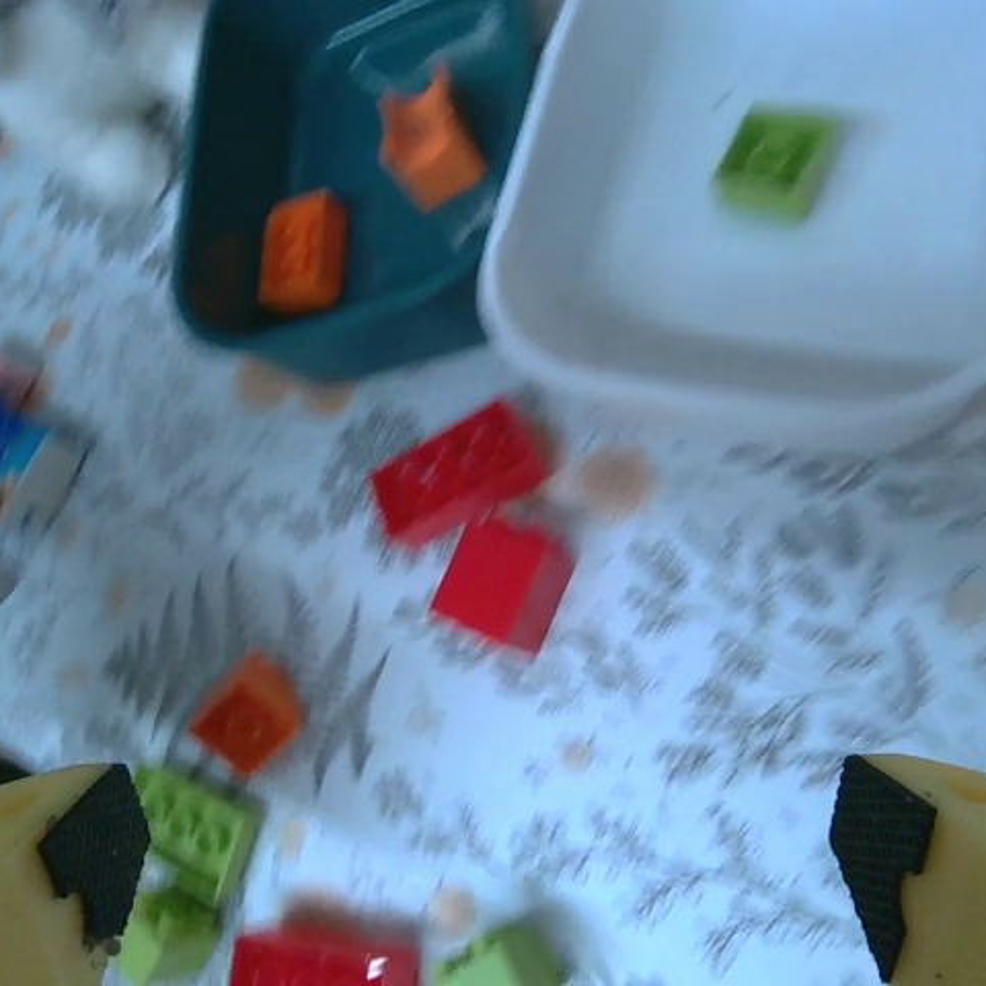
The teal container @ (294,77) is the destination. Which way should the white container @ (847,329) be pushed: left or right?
Left
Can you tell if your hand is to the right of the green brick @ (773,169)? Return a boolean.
False
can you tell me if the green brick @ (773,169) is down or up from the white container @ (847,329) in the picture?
Up
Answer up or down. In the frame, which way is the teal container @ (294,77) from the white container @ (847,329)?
Up
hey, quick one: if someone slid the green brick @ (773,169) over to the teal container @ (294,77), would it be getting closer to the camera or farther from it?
Farther
